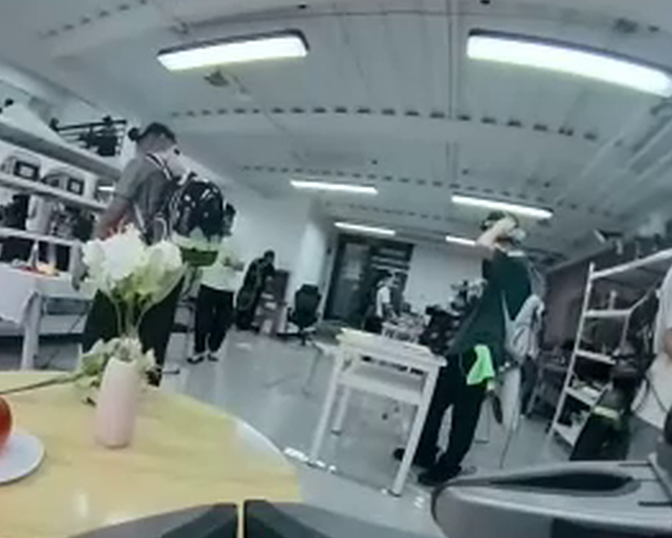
Please give distance of the point at [126, 452] from the point at [506, 285]. [feet] A rough figure will do. Number only. Answer: 7
How far would I have to move to get from the point at [462, 16] to the point at [101, 267] in a straight line, in feet? A rough figure will do. Number only. Answer: 9
Can you tell me whether the point at [547, 178] or the point at [126, 452] is closer to the camera? Answer: point at [126, 452]
